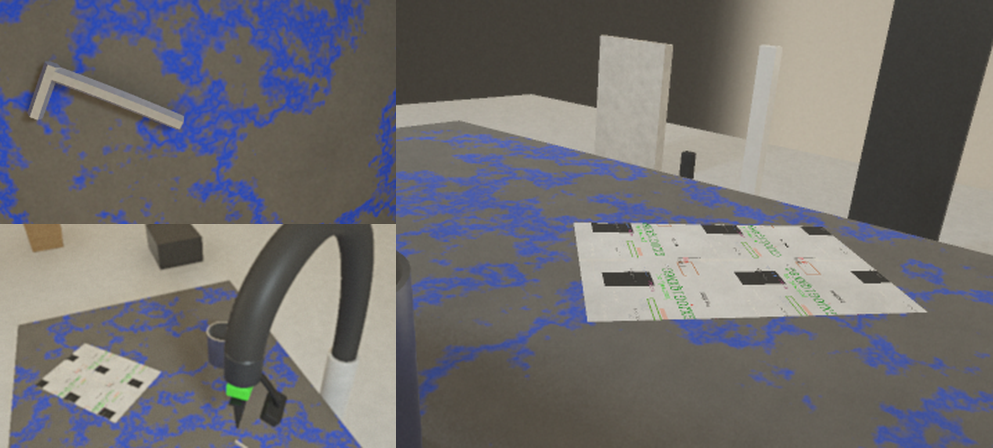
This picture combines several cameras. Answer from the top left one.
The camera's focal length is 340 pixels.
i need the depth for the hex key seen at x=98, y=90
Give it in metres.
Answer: The hex key seen at x=98, y=90 sits about 0.182 m away.
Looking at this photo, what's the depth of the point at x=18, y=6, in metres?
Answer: Looks like 0.160 m.
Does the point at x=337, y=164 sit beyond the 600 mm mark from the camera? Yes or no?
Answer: no
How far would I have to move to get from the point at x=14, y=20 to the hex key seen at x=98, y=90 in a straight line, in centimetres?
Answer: Roughly 6.3 cm.
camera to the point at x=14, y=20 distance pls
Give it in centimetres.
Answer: 16.2 cm, roughly.
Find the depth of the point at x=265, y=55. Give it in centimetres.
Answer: The camera is 20.9 cm from the point at x=265, y=55.
